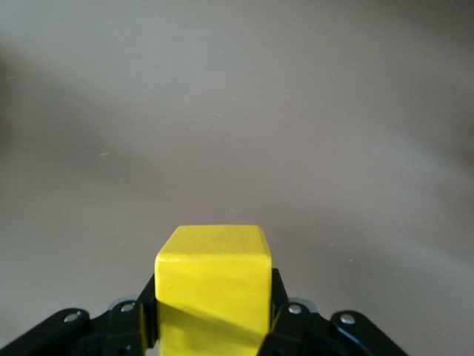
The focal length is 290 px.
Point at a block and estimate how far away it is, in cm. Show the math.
Pixel: (212, 268)
Opposite edges: (155, 290), (270, 290)
Apparent span = 270 − 155 = 115 px
Actual span ≈ 4.9 cm
Depth = focal length × actual span / apparent span = 290 × 4.9 / 115 = 12.4 cm
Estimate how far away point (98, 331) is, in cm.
10.7
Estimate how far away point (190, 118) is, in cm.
41.8
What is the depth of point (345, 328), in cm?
10.1
